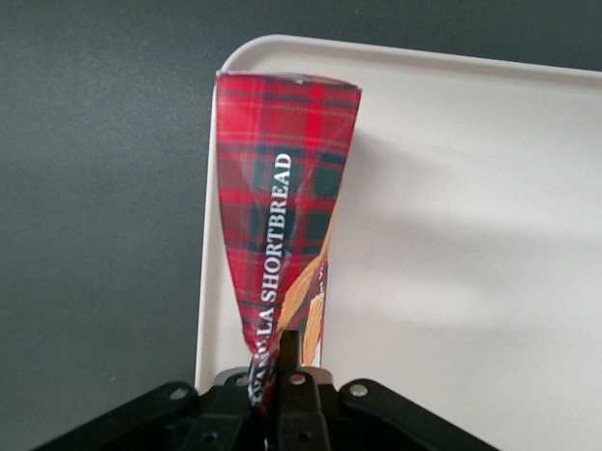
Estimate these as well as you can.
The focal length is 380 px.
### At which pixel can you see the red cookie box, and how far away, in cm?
(x=285, y=223), 10.3 cm

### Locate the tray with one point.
(x=475, y=243)

